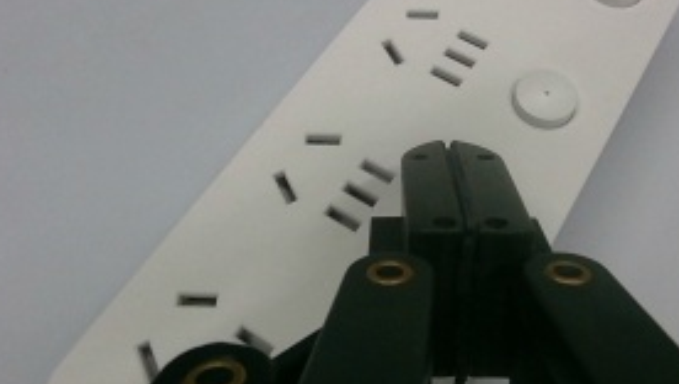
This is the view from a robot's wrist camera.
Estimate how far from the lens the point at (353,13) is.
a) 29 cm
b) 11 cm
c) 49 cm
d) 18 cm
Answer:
d)
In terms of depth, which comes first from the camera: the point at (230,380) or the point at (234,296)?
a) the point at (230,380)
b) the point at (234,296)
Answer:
a)
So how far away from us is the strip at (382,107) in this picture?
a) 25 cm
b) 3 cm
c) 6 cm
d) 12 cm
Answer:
d)
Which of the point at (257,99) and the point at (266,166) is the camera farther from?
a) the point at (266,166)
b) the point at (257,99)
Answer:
b)
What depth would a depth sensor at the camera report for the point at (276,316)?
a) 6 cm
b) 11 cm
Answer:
b)
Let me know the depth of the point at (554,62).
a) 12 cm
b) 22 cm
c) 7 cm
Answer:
a)
